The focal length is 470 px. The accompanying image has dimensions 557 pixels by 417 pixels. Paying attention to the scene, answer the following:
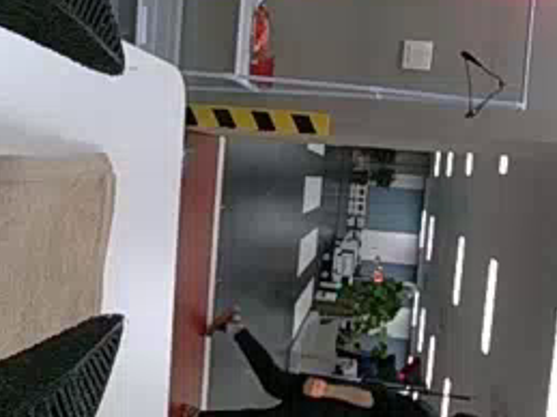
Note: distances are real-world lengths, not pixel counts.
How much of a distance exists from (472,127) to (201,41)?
1.291 m

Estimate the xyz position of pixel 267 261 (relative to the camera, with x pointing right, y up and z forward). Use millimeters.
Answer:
(-101, -536, 4800)

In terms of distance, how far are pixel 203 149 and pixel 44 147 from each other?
99.43 inches

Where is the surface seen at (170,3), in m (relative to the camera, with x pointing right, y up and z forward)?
(-0.472, 0.907, 2.056)

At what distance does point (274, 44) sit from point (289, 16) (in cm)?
14.4

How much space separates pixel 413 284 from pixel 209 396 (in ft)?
21.655

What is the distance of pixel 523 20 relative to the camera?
1889mm

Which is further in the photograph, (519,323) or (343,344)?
(343,344)

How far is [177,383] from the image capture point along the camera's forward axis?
8.989 feet

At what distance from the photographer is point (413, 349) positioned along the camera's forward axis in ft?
29.870

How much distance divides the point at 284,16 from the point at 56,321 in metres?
2.018

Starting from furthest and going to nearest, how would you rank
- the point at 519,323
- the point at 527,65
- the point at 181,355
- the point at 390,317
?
the point at 390,317, the point at 519,323, the point at 181,355, the point at 527,65

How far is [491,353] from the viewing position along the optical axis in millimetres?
5914

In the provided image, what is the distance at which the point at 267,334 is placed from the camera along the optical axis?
16.734 ft

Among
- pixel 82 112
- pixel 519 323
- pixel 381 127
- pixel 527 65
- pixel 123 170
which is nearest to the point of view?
pixel 82 112

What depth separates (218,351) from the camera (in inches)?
136.63

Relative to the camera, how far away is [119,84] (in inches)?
16.85

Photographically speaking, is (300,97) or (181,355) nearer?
(300,97)

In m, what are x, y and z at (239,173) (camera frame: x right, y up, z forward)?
(-0.289, 0.272, 3.584)

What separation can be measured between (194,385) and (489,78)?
8.125 ft

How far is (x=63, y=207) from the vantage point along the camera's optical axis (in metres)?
0.355

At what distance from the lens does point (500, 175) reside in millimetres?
6169
